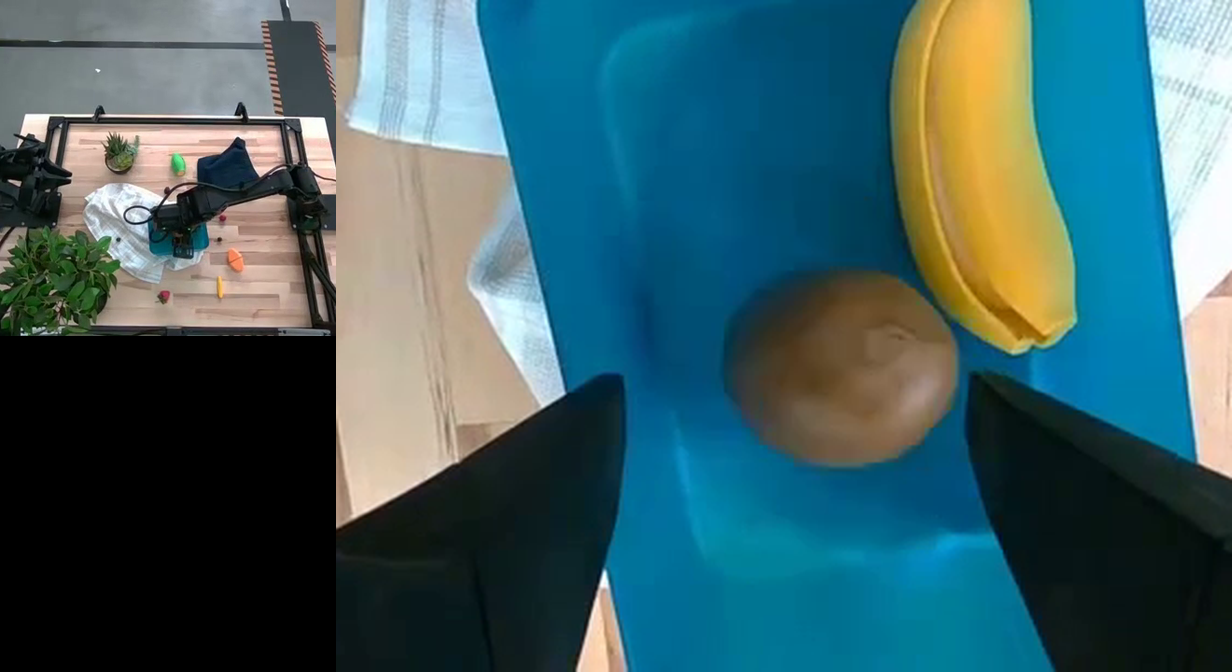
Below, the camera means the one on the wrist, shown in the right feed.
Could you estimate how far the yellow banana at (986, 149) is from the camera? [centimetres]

It's about 16.6 centimetres away.

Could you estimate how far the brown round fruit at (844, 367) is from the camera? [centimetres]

It's about 15.0 centimetres away.

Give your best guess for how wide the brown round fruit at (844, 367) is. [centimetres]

That'd be about 5.2 centimetres.

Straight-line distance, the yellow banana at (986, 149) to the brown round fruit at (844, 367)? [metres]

Roughly 0.063 metres.

